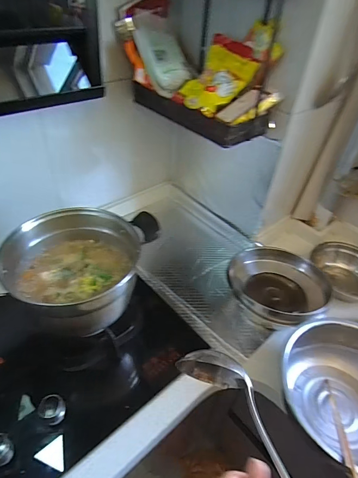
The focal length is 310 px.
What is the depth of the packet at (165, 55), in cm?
78.6
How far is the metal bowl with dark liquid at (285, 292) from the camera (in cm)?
81.4
